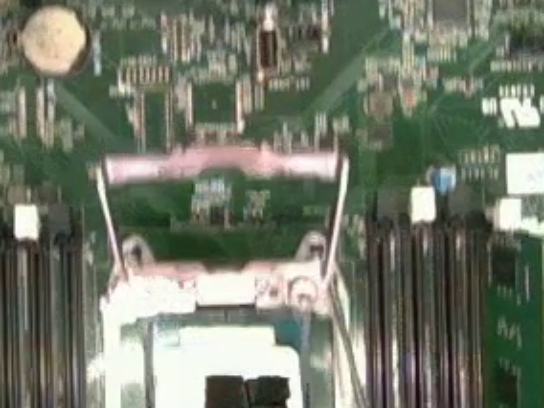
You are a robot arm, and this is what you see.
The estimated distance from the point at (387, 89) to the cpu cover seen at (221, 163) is 6 centimeters.
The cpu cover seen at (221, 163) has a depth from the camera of 23 centimeters.
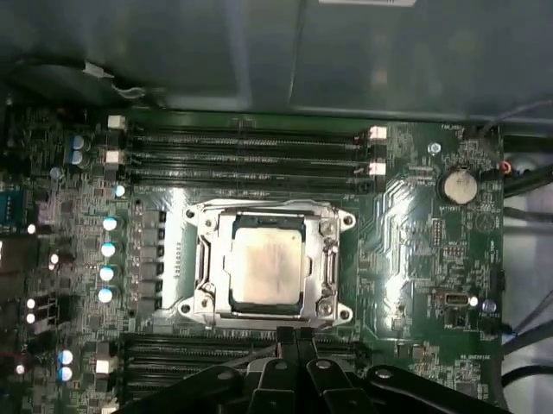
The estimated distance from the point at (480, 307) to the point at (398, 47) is 16 centimeters.
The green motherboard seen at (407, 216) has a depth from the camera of 21 centimeters.
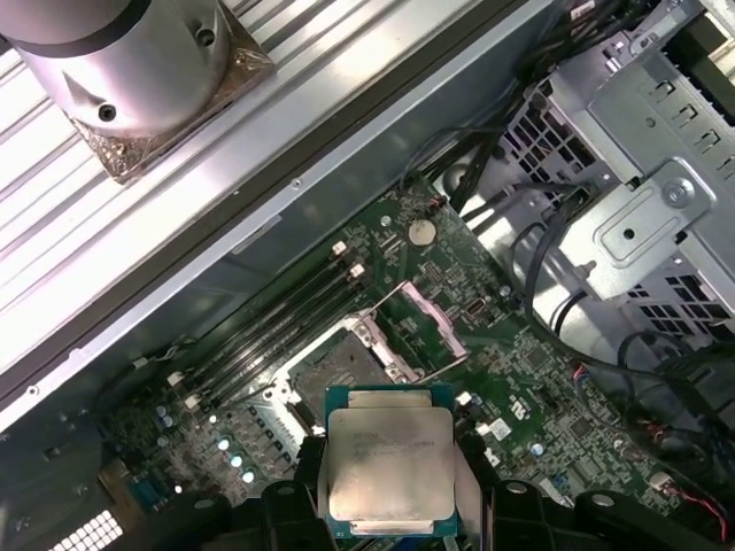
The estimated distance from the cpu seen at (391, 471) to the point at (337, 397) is 3 centimeters.
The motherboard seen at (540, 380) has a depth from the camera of 33 centimeters.
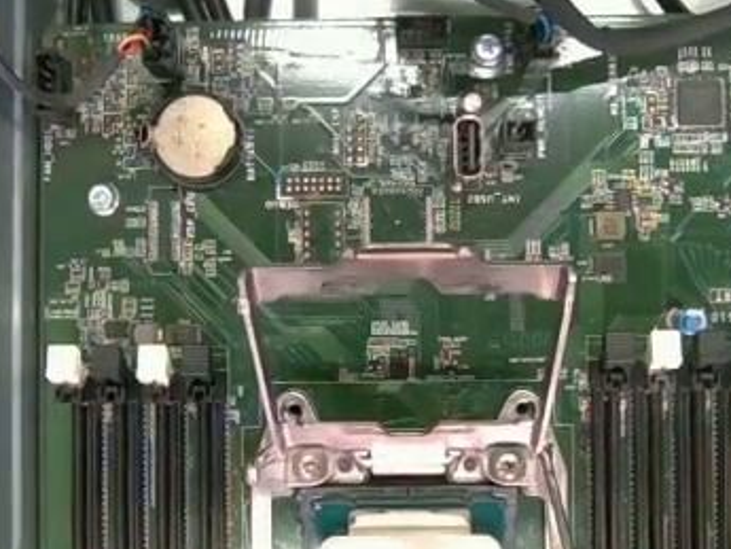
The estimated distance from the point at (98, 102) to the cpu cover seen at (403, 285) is 9 centimeters.
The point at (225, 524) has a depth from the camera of 20 centimeters.
